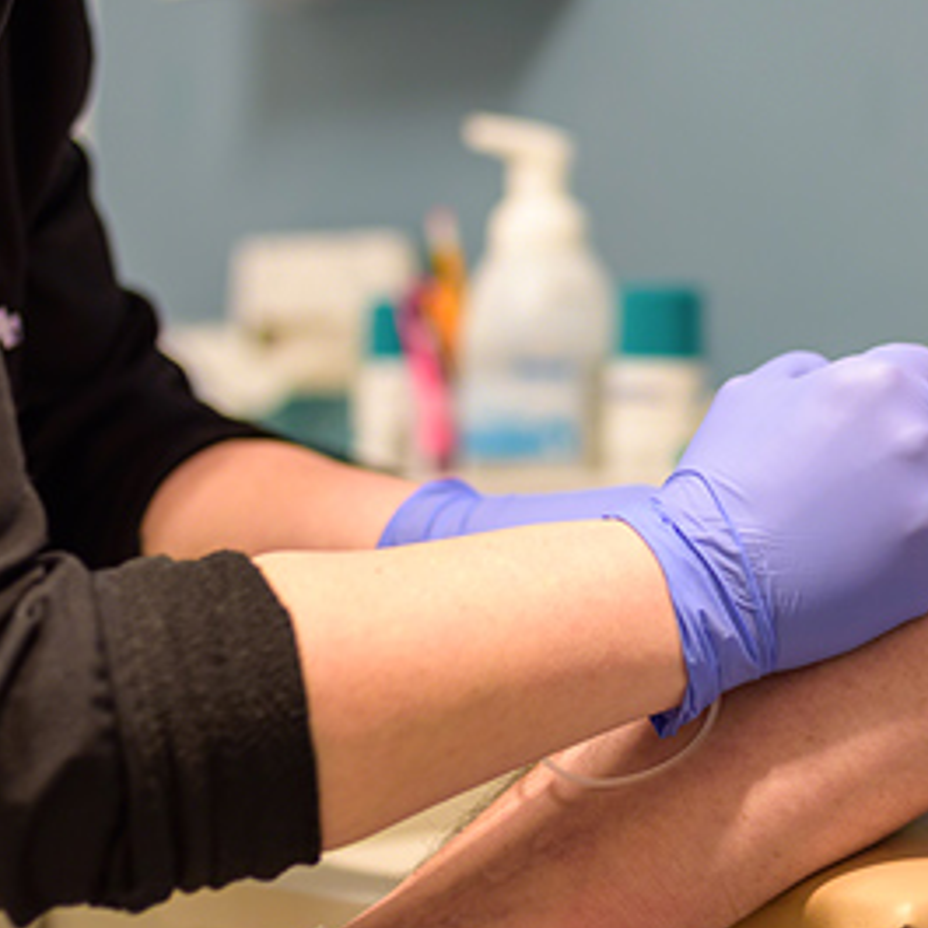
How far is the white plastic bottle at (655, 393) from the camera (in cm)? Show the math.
Edges: (660, 284), (651, 480)
Physical size ≈ 16.6 cm
Size in pixels = √((660 - 651)² + (480 - 284)²) = 196 px
Focal length ≈ 1830 px
Depth = focal length × physical size / size in pixels = 1830 × 16.6 / 196 = 155.0 cm
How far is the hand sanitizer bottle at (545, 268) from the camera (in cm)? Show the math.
Edges: (536, 121), (534, 466)
Physical size ≈ 30.1 cm
Size in pixels = √((536 - 534)² + (466 - 121)²) = 345 px
Depth = focal length × physical size / size in pixels = 1830 × 30.1 / 345 = 159.7 cm
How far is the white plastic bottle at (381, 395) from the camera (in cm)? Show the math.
Edges: (376, 298), (384, 470)
Physical size ≈ 16.0 cm
Size in pixels = √((384 - 376)² + (470 - 298)²) = 172 px
Depth = focal length × physical size / size in pixels = 1830 × 16.0 / 172 = 170.2 cm
